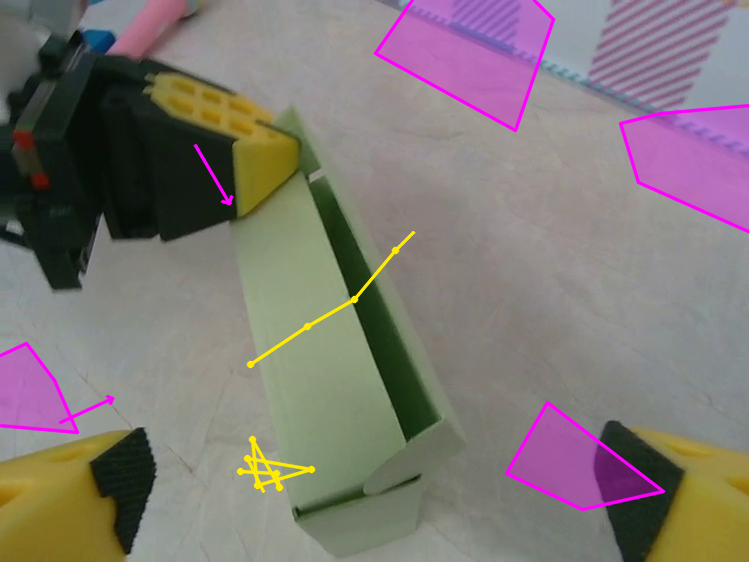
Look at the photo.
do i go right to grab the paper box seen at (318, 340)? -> no
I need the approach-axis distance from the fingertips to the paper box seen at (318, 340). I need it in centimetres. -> 7.0
